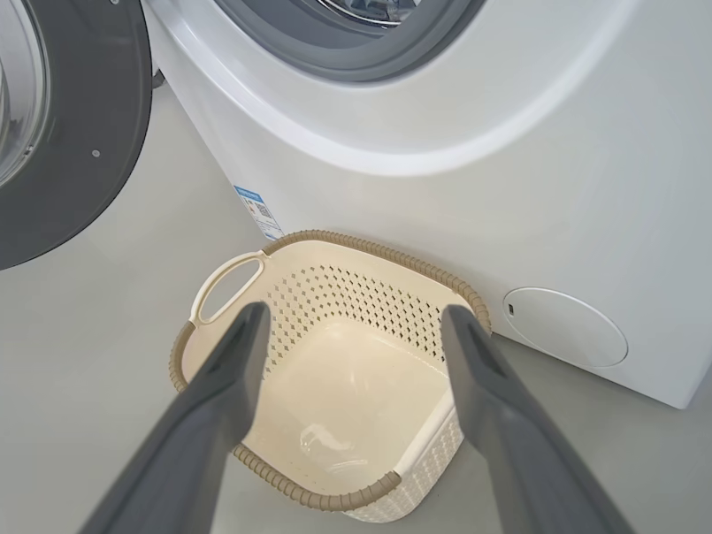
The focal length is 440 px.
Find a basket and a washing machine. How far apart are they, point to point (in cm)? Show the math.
Basket: pixel (353, 438), depth ≈ 44.0 cm
Washing machine: pixel (522, 101), depth ≈ 24.6 cm
Offset in the image plane ≈ 29.5 cm
Depth offset = 44.0 − 24.6 = 19.4 cm
Total distance = √(offset in the image plane² + depth offset²) = √(29.5² + 19.4²) = 35.3 cm
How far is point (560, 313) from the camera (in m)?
0.340
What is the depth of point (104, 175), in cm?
45.4
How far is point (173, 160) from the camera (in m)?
1.033
